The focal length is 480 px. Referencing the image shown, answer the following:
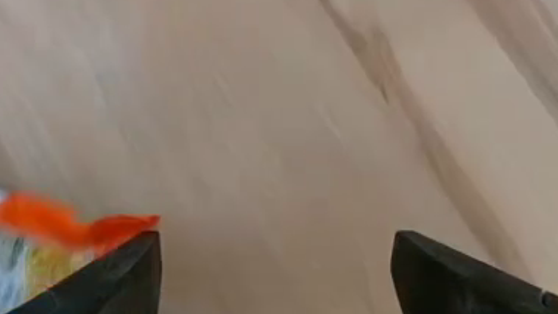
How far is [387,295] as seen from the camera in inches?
6.66

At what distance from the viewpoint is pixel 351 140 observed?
0.180 metres

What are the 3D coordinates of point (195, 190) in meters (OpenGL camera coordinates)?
(-0.032, -0.013, -0.179)

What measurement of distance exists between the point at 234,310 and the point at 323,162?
63 millimetres

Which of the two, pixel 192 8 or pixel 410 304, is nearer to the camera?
pixel 410 304

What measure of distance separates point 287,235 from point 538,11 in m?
0.125

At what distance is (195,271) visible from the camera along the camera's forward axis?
17.3 cm

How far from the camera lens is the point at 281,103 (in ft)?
0.603

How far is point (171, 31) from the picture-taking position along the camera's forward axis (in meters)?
0.191

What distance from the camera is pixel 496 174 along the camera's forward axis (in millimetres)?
176

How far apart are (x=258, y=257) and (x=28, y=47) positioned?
12.8 cm

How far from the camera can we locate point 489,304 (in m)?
0.076

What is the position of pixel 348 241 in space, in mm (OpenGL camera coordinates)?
(24, -30, -173)

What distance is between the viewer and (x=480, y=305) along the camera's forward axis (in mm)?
78

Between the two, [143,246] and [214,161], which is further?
[214,161]

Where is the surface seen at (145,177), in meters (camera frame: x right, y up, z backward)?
(-0.052, -0.008, -0.180)

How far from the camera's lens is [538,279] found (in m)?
0.169

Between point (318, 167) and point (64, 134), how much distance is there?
0.332 ft

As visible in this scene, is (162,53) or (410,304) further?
(162,53)

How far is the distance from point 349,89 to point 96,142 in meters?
0.100
